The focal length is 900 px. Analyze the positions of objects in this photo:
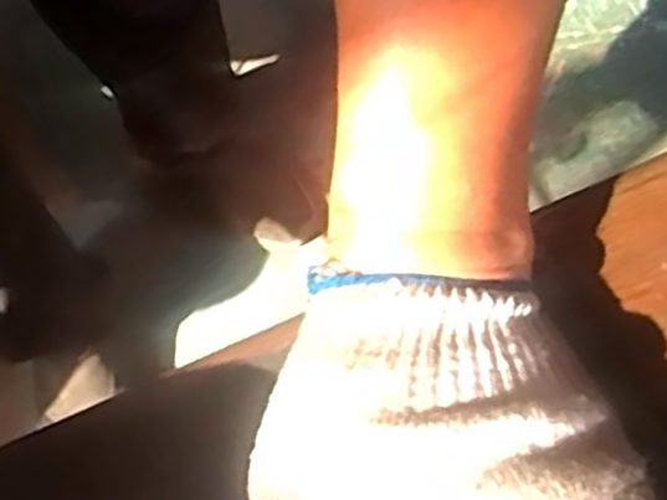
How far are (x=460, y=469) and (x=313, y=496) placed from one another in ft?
0.139

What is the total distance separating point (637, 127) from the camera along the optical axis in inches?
47.67

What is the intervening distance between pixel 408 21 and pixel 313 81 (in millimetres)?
1062

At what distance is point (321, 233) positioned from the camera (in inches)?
46.53

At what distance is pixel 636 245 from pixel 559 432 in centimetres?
11.0

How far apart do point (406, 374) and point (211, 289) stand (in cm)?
93.3

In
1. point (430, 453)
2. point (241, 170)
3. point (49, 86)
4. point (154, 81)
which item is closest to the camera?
point (430, 453)

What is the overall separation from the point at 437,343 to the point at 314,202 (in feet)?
3.095

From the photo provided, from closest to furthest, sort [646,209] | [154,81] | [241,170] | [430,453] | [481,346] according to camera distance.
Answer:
[430,453], [481,346], [646,209], [154,81], [241,170]

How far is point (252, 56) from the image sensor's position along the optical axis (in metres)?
1.306

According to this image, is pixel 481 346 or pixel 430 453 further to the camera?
pixel 481 346

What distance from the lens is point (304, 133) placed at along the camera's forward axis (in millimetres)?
1275

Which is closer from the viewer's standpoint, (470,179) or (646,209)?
(470,179)

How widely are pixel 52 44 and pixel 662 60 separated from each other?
93.9 cm

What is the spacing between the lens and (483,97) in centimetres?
26.3

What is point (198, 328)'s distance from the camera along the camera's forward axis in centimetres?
114.3

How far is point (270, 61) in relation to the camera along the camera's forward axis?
1304mm

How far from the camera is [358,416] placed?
0.250 meters

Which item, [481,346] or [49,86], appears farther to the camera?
[49,86]

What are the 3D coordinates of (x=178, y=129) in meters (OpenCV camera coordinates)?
(-0.171, -0.133, 1.004)

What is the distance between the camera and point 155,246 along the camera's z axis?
124.9cm

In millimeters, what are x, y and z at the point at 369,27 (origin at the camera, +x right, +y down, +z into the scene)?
(11, -65, 263)

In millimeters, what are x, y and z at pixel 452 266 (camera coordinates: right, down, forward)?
(36, 5, 270)
